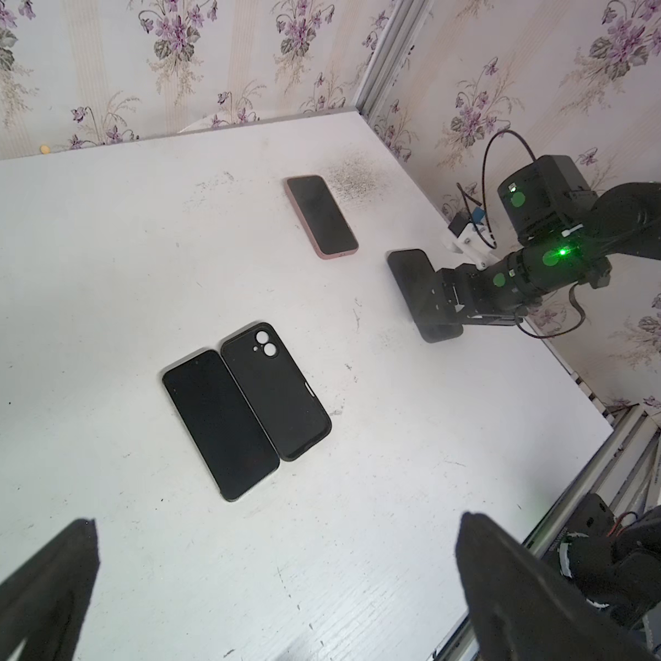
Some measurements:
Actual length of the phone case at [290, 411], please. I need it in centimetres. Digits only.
15.0
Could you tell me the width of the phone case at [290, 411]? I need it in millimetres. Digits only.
74
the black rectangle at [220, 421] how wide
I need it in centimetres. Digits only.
6.8
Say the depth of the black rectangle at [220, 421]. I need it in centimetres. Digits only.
40.3
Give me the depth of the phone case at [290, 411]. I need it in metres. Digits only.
0.432
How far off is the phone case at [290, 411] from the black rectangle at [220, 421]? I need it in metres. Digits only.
0.082
